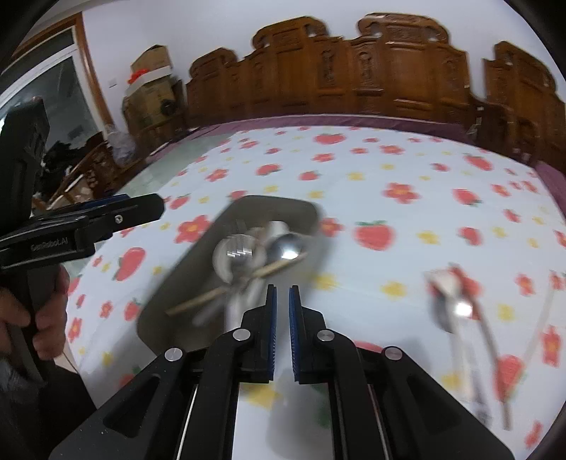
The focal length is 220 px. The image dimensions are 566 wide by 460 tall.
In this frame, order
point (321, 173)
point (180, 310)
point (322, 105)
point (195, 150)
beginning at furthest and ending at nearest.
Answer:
point (322, 105) → point (195, 150) → point (321, 173) → point (180, 310)

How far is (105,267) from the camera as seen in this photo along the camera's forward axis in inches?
13.02

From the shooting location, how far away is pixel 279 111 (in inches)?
48.58

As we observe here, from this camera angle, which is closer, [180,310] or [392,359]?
[392,359]

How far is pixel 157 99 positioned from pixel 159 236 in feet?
5.960

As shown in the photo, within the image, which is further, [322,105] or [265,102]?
[265,102]

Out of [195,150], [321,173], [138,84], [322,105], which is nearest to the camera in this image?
[321,173]

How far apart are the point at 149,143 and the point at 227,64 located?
89.0 cm

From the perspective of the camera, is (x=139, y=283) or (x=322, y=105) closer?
(x=139, y=283)

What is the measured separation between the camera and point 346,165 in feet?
1.269

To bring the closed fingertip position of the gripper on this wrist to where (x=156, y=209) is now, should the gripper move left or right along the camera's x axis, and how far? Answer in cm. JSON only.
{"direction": "left", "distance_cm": 8.7}

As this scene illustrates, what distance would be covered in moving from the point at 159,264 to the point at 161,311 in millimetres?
130

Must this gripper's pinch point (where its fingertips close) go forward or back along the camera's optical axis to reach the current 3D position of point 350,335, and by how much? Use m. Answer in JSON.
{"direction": "forward", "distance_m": 0.046}

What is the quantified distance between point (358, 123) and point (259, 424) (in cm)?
108.3

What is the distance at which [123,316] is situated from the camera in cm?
23.8

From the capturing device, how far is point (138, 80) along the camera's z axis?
1172 mm

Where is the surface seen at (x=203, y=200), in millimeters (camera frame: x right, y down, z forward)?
(-154, -74, 405)

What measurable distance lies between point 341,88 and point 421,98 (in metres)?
0.455

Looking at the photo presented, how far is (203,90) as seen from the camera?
1410 mm

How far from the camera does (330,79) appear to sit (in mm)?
973

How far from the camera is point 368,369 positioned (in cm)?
6.5

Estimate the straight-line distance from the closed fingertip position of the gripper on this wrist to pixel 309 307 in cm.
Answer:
8.7

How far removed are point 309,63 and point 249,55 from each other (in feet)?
1.514

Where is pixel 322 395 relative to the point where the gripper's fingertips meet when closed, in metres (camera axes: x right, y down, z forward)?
(0.032, 0.092, 0.013)

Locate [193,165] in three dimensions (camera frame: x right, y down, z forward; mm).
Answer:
(-259, -213, 575)

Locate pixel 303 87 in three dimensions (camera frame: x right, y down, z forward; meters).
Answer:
(0.129, -0.907, 1.078)

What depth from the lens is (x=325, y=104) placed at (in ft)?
3.520
